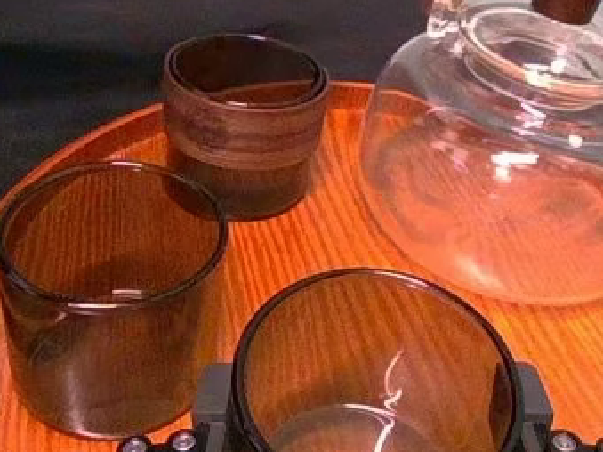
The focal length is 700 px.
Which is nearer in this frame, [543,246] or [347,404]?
[347,404]

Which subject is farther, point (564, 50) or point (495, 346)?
point (564, 50)

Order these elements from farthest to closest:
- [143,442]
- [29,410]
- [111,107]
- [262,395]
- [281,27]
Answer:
1. [281,27]
2. [111,107]
3. [29,410]
4. [262,395]
5. [143,442]

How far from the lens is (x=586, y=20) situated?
25.8 centimetres

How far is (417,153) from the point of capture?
270 mm

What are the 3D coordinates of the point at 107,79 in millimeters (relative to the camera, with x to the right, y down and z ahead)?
(-110, -84, 400)

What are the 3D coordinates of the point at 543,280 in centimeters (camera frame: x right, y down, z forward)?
(9.4, 2.1, 26.8)

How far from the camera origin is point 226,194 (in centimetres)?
29.9

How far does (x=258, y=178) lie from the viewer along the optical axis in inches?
11.64

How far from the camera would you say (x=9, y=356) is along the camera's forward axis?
0.712 ft

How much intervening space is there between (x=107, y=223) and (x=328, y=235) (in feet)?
0.334

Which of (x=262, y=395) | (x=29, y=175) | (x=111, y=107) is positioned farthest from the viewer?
(x=111, y=107)

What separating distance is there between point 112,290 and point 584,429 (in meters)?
0.174

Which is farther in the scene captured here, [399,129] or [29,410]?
[399,129]

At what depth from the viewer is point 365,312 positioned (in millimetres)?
193

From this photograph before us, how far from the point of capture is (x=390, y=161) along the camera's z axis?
11.01 inches

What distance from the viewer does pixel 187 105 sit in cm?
28.0

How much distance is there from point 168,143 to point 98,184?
8.0cm

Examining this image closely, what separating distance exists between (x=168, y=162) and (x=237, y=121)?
0.054 m

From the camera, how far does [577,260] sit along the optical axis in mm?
262

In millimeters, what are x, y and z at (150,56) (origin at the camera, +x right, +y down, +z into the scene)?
(-93, -105, 430)

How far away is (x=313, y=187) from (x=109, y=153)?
0.317 feet
